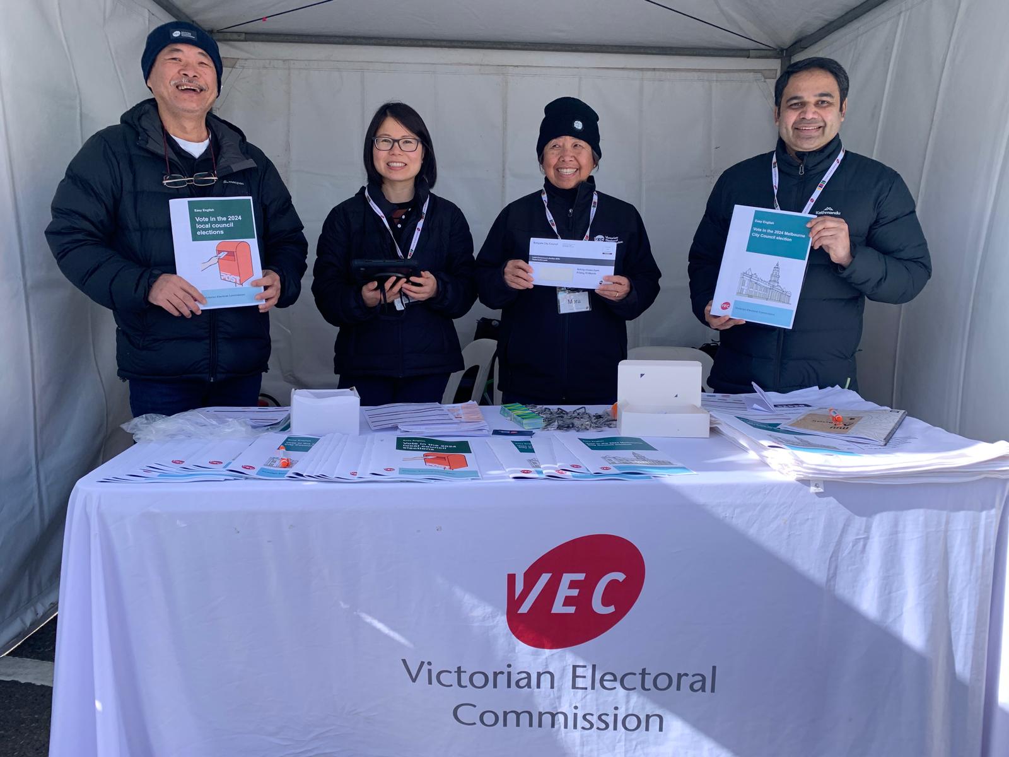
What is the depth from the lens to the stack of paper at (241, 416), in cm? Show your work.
Edge pixels: (204, 413), (290, 413)
Actual span across the line of sight ≈ 25.0 cm
Span in pixels = 290 − 204 = 86 px
Focal length ≈ 790 px
Depth = focal length × actual span ÷ span in pixels = 790 × 25.0 ÷ 86 = 229.7 cm
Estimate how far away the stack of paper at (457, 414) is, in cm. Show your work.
Edge pixels: (398, 429), (486, 422)
Actual span across the line of sight ≈ 24.3 cm
Span in pixels = √((486 − 398)² + (429 − 422)²) = 88 px
Depth = focal length × actual span ÷ span in pixels = 790 × 24.3 ÷ 88 = 218.1 cm
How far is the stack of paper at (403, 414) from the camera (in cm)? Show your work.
Edge pixels: (365, 420), (447, 411)
Actual span across the line of sight ≈ 23.9 cm
Span in pixels = √((447 − 365)² + (420 − 411)²) = 82 px
Depth = focal length × actual span ÷ span in pixels = 790 × 23.9 ÷ 82 = 230.3 cm
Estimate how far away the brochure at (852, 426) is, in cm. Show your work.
Edge pixels: (789, 421), (893, 436)
Actual span across the line of sight ≈ 27.4 cm
Span in pixels = √((893 − 789)² + (436 − 421)²) = 105 px
Depth = focal length × actual span ÷ span in pixels = 790 × 27.4 ÷ 105 = 206.2 cm
